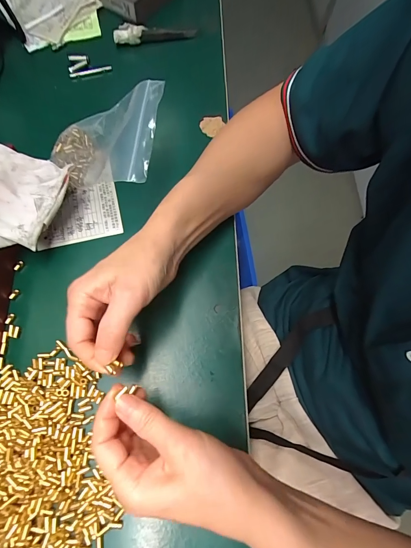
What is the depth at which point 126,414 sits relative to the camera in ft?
0.56

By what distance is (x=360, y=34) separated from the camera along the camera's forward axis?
0.827 ft

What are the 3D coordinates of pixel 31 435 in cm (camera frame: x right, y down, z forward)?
(-14.0, 13.0, 20.8)

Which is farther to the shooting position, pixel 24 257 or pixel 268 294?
pixel 268 294

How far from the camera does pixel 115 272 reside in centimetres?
20.1

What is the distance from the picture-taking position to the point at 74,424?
0.22m

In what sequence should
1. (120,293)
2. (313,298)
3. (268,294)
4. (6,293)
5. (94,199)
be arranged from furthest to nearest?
(268,294)
(313,298)
(94,199)
(6,293)
(120,293)

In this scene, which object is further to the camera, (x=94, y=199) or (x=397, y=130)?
(x=94, y=199)

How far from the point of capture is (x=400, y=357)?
0.705 ft

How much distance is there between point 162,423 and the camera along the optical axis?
167mm

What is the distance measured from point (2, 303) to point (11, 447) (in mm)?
129

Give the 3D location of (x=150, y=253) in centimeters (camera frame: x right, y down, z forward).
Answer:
(-4.0, -1.2, 20.8)

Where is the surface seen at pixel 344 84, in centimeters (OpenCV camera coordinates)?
(9.8, -13.5, 25.0)

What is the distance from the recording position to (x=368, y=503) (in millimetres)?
369

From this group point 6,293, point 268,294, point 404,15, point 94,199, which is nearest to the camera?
point 404,15

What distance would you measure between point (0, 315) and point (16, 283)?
0.117 ft

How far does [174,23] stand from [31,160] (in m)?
0.37

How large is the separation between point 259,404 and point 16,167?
1.400ft

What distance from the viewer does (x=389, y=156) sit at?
24.4 cm

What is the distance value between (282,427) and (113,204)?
1.272 ft

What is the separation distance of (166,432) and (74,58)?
0.43 meters

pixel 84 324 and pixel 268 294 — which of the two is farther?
pixel 268 294

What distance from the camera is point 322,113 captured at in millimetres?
265
